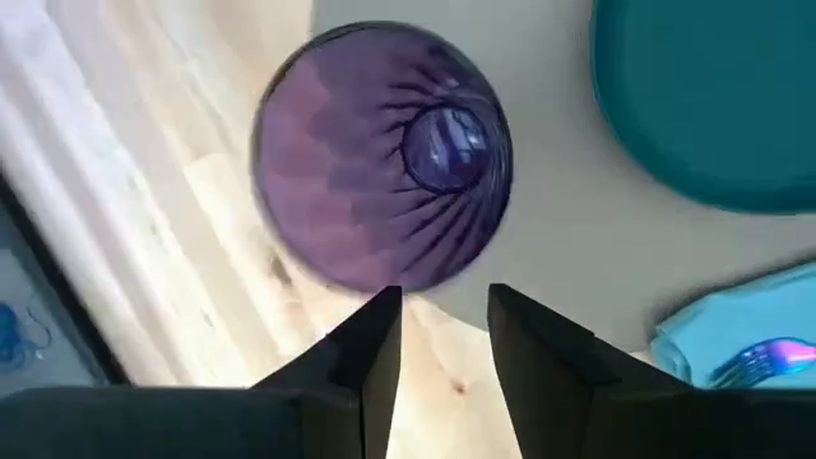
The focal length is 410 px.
Q1. What's the left/right, up/down, in/out move that gets the jaws onto the teal plate near (x=714, y=94)? Roughly is fine. Don't use digits.
A1. right by one hundred sixty-one millimetres, up by fifty-one millimetres, forward by one hundred forty-nine millimetres

